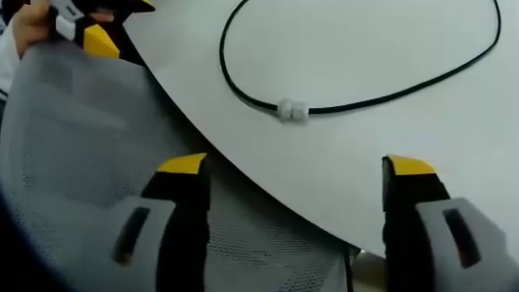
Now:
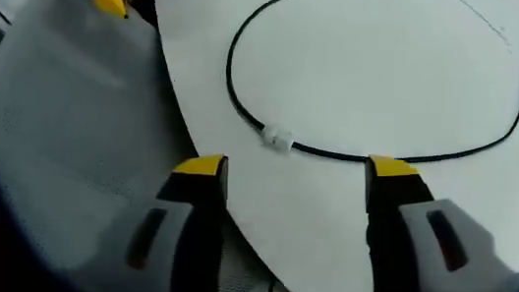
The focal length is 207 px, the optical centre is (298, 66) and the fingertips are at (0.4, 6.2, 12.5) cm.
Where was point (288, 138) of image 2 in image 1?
[303, 107]
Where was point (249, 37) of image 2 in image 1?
[233, 39]
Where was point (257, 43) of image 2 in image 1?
[242, 41]
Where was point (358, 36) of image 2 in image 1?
[330, 5]
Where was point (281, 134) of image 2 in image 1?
[296, 105]
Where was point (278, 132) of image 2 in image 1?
[293, 105]
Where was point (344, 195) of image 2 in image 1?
[373, 137]
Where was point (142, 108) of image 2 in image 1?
[158, 137]
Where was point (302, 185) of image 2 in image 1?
[327, 144]
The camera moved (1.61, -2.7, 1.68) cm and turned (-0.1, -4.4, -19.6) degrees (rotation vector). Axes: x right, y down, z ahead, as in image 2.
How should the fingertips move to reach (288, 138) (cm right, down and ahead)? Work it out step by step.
Same point in image 1: (303, 107)
Lens distortion: too large to triangulate
Depth: about 19.5 cm
Right of the camera: about -1.0 cm
Down from the camera: about 7.1 cm
Offset = (right, down, depth) - fingertips = (-1.0, 7.1, 19.5) - (0.4, 6.2, 12.5) = (-1.4, 0.9, 7.0) cm
Between the fingers? no
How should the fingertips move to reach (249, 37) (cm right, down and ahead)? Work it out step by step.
Same point in image 1: (233, 39)
Lens distortion: too large to triangulate
Depth: about 29.0 cm
Right of the camera: about -7.1 cm
Down from the camera: about -4.1 cm
Offset = (right, down, depth) - fingertips = (-7.1, -4.1, 29.0) - (0.4, 6.2, 12.5) = (-7.5, -10.3, 16.5) cm
Between the fingers? no
